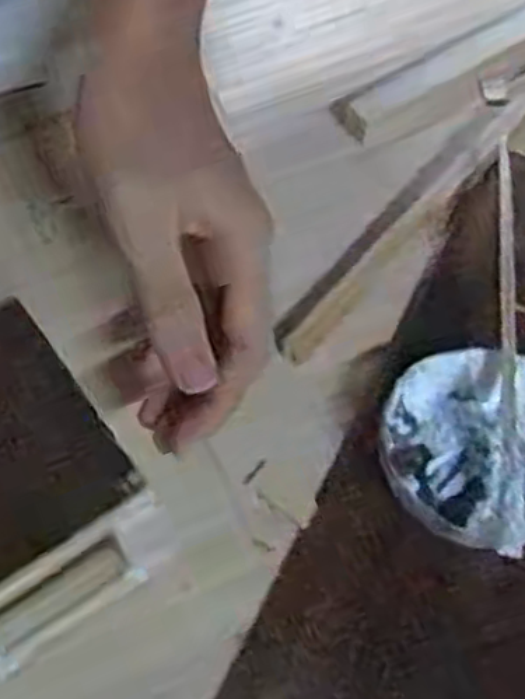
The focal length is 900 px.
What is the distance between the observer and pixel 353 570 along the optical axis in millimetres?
382

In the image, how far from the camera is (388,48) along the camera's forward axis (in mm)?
708

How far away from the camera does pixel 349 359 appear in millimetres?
432

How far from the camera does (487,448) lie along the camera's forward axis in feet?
1.296

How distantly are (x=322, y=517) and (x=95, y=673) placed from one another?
0.377 ft

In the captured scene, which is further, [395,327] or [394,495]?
[395,327]

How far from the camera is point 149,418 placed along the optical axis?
36.5cm

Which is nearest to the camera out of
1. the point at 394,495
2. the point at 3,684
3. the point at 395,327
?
the point at 3,684

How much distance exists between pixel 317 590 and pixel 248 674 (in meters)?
0.045

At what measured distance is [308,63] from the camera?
0.743 metres

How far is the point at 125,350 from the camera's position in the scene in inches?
17.41

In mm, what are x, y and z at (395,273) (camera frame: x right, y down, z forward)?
(65, -37, 450)

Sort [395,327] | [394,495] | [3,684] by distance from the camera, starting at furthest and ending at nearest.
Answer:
[395,327]
[394,495]
[3,684]

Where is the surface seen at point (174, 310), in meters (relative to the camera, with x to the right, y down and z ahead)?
(-0.031, -0.013, 0.311)

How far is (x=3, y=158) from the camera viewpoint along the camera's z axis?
0.466 metres

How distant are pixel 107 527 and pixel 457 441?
0.167m

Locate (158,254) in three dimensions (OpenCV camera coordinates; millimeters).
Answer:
(-36, -33, 310)

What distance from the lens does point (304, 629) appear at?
0.372 m

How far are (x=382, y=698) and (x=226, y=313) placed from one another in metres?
0.167

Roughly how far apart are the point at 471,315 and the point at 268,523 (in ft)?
0.462

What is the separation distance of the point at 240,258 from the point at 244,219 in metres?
0.015
